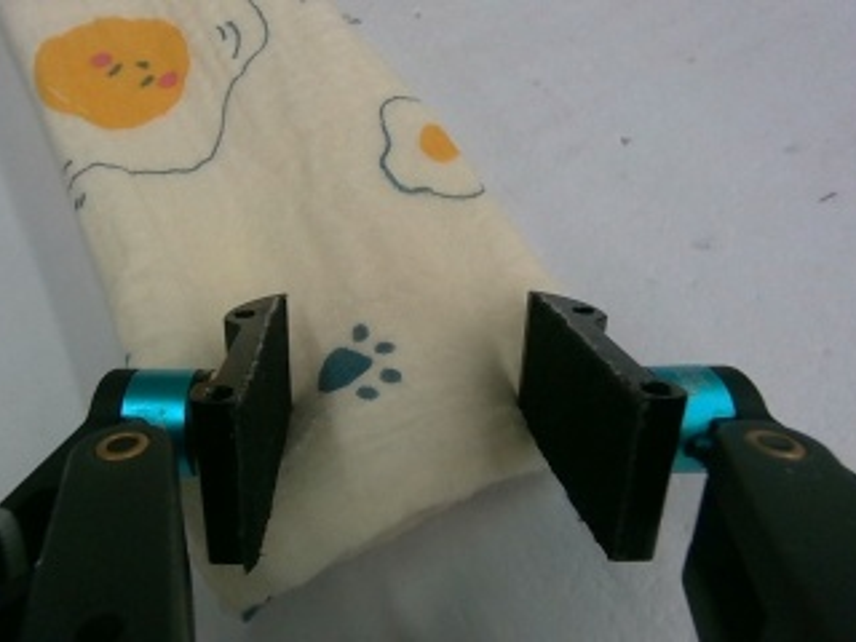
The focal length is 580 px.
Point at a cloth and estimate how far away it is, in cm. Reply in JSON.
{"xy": [271, 177], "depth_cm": 12.8}
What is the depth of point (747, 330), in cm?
11.4
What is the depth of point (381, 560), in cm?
9.7
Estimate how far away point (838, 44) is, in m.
0.150
